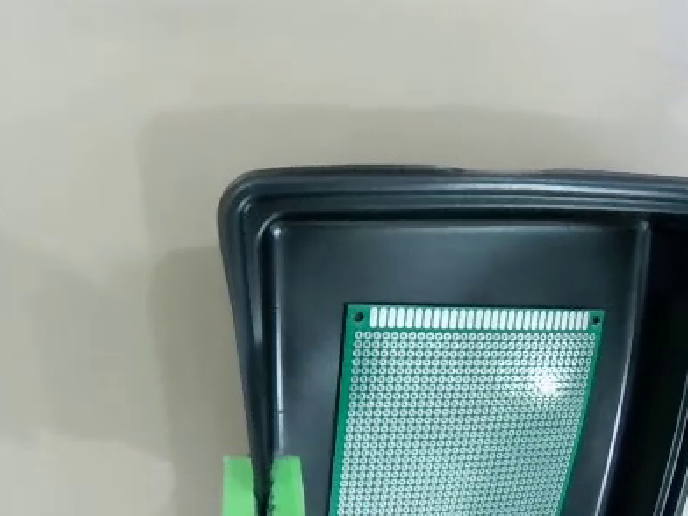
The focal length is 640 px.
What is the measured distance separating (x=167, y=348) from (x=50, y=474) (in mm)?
53

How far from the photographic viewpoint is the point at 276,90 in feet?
0.502

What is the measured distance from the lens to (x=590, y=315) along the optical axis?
17.2 cm

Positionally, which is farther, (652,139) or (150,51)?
(652,139)

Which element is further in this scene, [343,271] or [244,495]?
[343,271]

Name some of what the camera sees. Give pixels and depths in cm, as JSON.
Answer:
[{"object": "tray", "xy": [474, 193], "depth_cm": 13.8}, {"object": "BCB", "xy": [457, 432], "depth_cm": 17.3}]

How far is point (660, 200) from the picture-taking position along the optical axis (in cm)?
14.6

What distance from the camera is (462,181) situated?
0.446ft

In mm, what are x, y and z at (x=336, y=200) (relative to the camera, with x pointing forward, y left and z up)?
(134, 2, 12)

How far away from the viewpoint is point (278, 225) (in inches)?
6.13

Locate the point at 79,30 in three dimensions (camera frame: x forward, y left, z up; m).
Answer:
(0.140, 0.064, 0.057)

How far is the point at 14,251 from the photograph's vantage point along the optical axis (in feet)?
0.483

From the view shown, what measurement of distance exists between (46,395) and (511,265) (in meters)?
0.130

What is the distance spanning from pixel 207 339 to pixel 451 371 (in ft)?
0.216

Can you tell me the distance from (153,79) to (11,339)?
0.078 meters

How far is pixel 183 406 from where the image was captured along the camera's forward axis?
0.164m

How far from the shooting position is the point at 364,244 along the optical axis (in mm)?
157

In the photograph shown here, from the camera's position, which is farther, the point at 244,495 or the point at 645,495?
the point at 645,495
